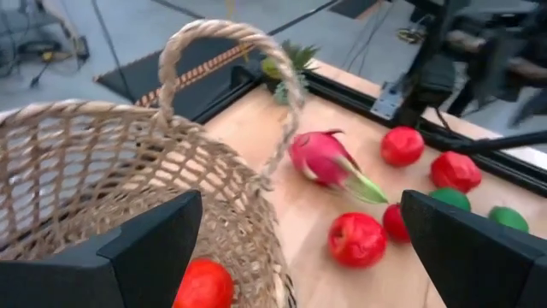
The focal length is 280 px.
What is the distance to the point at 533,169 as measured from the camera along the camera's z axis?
0.604 meters

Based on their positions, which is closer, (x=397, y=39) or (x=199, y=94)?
(x=199, y=94)

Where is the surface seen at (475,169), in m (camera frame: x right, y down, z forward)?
(0.377, 0.025, 0.516)

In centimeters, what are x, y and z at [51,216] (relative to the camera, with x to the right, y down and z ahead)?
(-29.5, 7.9, 36.0)

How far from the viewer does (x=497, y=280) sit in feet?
0.213

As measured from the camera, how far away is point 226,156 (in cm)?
26.5

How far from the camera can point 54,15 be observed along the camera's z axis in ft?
7.963

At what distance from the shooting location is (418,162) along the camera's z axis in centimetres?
60.0

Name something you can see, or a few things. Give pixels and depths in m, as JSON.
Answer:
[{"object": "inner wall", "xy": [244, 224], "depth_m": 0.344}]

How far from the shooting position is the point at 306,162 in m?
0.474

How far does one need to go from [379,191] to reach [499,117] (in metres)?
2.810

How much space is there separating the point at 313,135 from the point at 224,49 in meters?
2.452

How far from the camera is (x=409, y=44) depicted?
11.182ft

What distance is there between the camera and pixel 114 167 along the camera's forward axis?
36.5 centimetres

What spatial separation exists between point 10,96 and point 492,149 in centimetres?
259.3

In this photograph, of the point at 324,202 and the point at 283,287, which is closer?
the point at 283,287

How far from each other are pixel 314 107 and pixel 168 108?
0.487m

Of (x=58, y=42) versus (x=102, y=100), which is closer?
(x=102, y=100)
